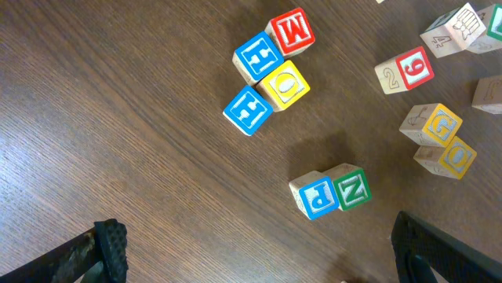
Pretend the robot grabs the blue-faced cube at 248,111 and brings it to the green cube at 347,176. Does the gripper carry it left or right in the frame?
Answer: Right.
The blue-faced cube at 248,111 doesn't move. Which direction in the frame, up or down, does the blue block at 318,195 have to travel to reach it?
Answer: Up.
Is the blue-faced cube at 248,111 down or up from the green cube at 347,176 as it appears in the image?
Answer: Up.
Hey, if I nudge the gripper 70 millimeters forward, are the fingertips going to end up past the blue-faced cube at 248,111?
Answer: Nope.
